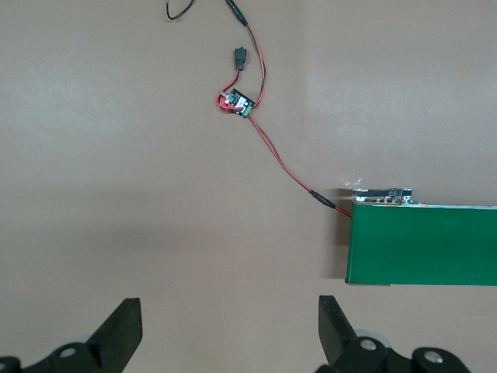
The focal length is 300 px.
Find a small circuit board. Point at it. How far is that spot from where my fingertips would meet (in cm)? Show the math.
Where the fingertips would meet: pixel (232, 303), depth ≈ 16.4 cm
Small circuit board: pixel (241, 102), depth ≈ 55.7 cm
Forward = object depth - fingertip depth = 55.7 - 16.4 = 39.3 cm
Right of the fingertips ≈ -0.8 cm
Down from the fingertips ≈ -22.3 cm
Distance = sqrt(forward^2 + right^2 + down^2) = sqrt(39.3^2 + (-0.8)^2 + (-22.3)^2) = 45.2 cm
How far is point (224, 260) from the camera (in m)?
0.618
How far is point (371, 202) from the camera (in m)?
0.545
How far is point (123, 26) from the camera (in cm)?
54.5
